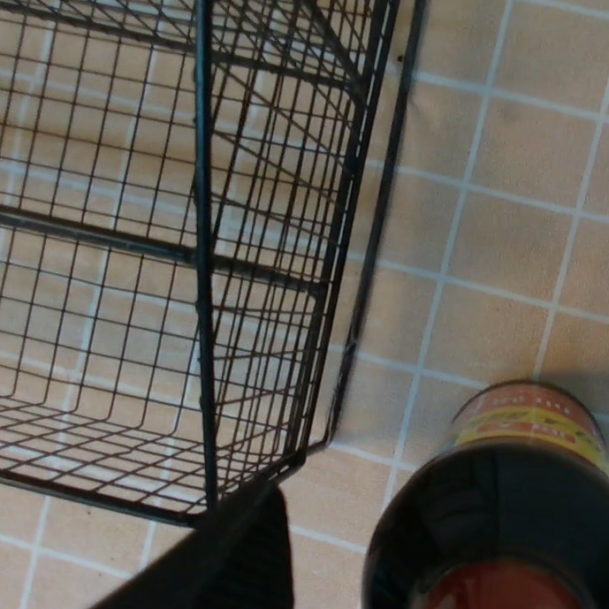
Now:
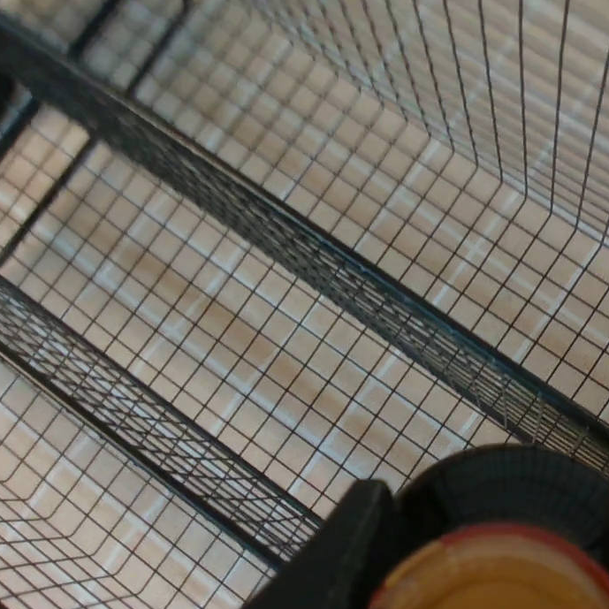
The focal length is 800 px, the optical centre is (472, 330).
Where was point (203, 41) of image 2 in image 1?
out of view
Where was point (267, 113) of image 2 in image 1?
out of view
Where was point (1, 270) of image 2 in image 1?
out of view
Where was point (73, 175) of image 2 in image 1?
out of view
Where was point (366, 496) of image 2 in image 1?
on the gripper
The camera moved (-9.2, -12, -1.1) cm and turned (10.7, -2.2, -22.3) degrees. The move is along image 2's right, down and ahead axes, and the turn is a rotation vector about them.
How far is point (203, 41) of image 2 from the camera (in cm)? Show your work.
Same point in image 1: out of view, so can't triangulate
Depth ~ 42.5 cm
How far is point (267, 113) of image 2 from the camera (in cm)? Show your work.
Same point in image 1: out of view, so can't triangulate
Depth ~ 41.5 cm
